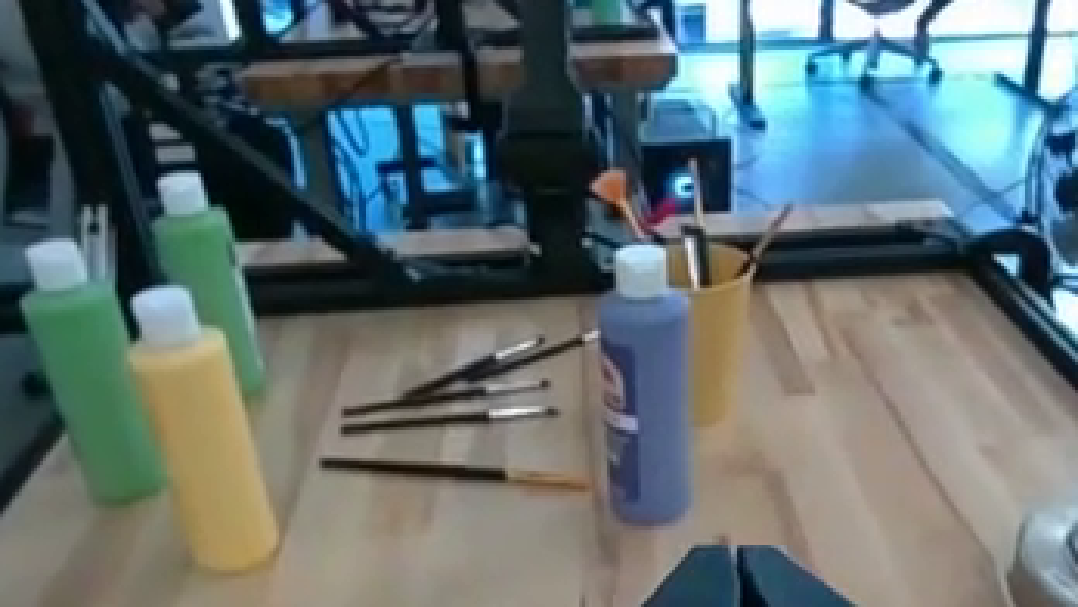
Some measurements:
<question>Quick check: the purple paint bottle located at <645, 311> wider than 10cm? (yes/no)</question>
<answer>No</answer>
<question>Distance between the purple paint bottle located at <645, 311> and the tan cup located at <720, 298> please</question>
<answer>Approximately 11.8cm</answer>
